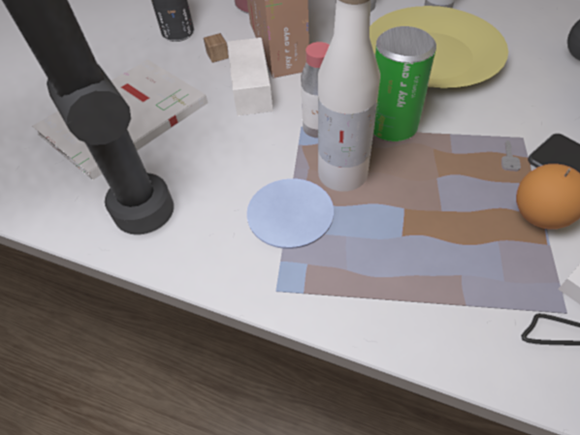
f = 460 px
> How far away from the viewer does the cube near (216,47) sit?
69.4 centimetres
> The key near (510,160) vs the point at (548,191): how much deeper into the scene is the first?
10.1 centimetres
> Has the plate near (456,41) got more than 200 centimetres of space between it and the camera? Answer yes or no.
no
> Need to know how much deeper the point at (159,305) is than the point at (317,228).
68.6 centimetres
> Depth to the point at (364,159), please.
50.8 centimetres
